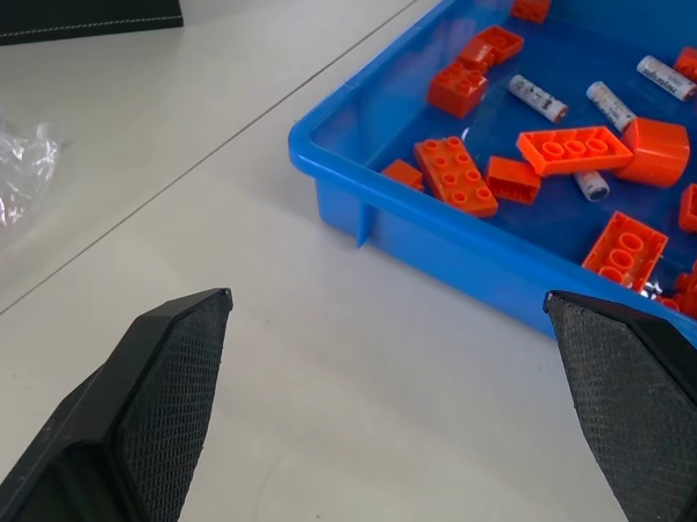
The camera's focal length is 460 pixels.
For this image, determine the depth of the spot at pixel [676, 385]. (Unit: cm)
about 6.2 cm
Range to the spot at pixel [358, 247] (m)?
about 0.240 m
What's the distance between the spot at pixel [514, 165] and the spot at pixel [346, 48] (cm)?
about 18.0 cm
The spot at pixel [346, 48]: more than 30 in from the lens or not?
nope
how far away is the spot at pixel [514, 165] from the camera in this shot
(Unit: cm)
about 27.0 cm
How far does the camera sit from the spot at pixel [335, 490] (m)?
about 0.181 m
